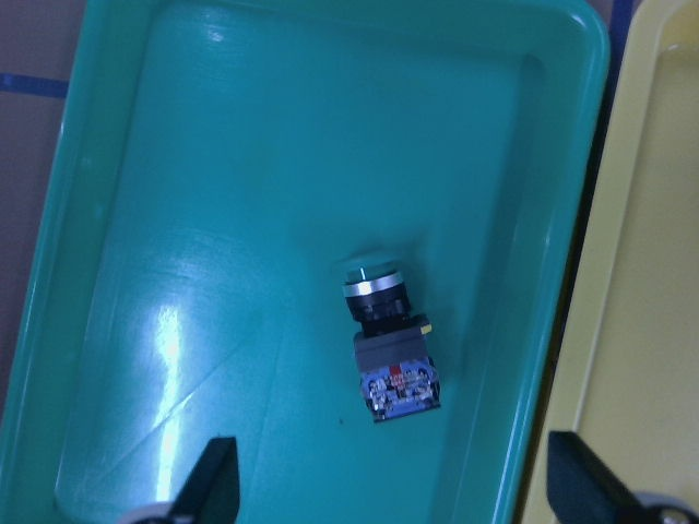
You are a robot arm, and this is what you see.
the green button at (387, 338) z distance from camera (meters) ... 0.228
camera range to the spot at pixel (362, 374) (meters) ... 0.231
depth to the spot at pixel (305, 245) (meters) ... 0.263
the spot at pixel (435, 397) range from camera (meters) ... 0.230
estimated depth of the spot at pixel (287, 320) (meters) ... 0.263
